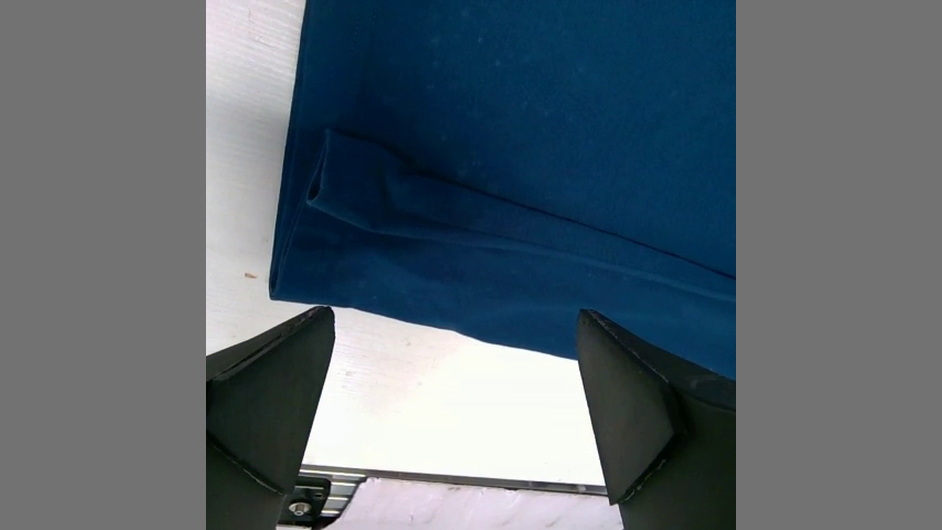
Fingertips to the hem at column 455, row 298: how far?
0.128 meters
